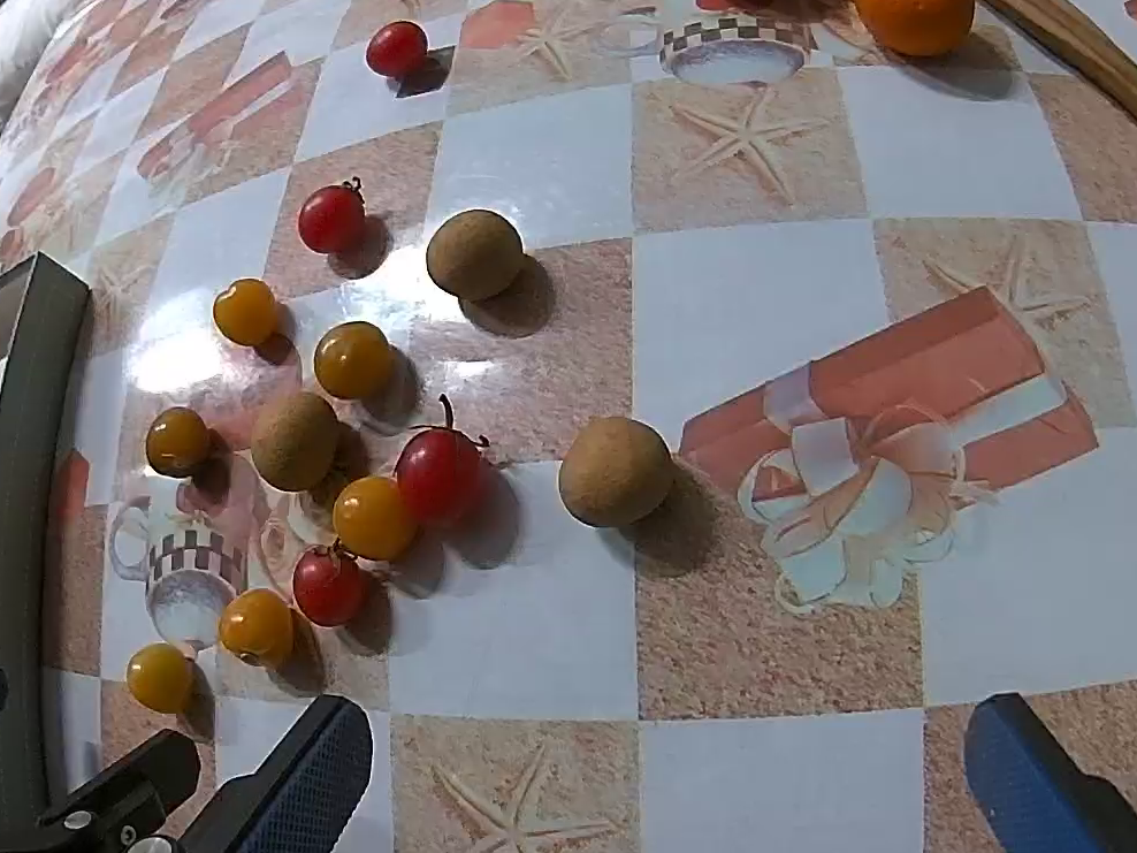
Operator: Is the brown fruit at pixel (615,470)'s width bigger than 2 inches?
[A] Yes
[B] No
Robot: B
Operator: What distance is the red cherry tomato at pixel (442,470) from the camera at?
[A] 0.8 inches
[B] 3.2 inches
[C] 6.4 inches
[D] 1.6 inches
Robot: C
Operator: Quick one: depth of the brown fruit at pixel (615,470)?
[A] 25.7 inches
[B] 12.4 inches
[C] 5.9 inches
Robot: C
